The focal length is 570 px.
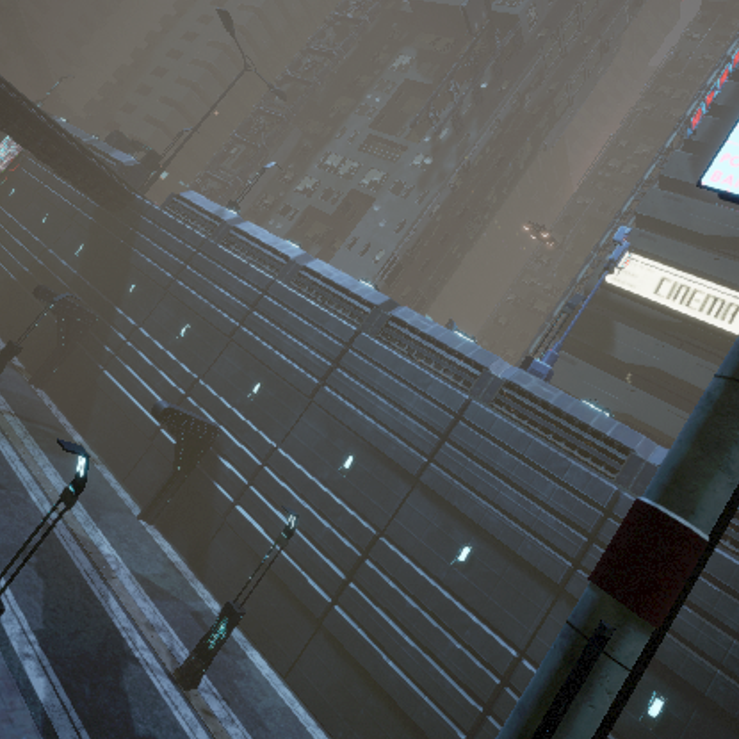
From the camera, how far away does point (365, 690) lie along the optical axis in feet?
64.9

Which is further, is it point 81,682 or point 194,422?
point 194,422

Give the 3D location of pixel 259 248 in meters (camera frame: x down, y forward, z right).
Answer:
(-6.49, 29.82, -5.79)

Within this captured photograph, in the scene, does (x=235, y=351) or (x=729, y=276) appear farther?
(x=729, y=276)

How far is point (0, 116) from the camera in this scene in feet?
94.0

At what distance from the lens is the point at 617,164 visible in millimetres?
66252

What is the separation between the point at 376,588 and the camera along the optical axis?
2058 cm

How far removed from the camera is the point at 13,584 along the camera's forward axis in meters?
16.2

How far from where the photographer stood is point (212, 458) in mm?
25517

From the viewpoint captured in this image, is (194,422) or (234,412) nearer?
(194,422)

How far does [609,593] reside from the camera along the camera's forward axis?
6.40 meters

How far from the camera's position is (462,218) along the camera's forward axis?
1949 inches

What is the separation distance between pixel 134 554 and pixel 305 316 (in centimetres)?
1175

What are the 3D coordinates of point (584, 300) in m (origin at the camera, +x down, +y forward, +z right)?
(-3.20, 25.11, 9.70)

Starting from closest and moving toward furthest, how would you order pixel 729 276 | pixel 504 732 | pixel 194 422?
pixel 504 732 → pixel 194 422 → pixel 729 276

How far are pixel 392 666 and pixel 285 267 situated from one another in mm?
18051

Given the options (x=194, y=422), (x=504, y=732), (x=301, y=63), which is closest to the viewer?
(x=504, y=732)

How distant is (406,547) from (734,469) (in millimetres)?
15580

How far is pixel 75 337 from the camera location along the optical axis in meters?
31.8

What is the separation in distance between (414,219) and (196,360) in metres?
22.7

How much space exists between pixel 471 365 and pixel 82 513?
15858 mm

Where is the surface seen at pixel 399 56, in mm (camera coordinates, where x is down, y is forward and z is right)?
(-29949, 51867, 2918)

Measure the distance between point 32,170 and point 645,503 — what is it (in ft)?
157
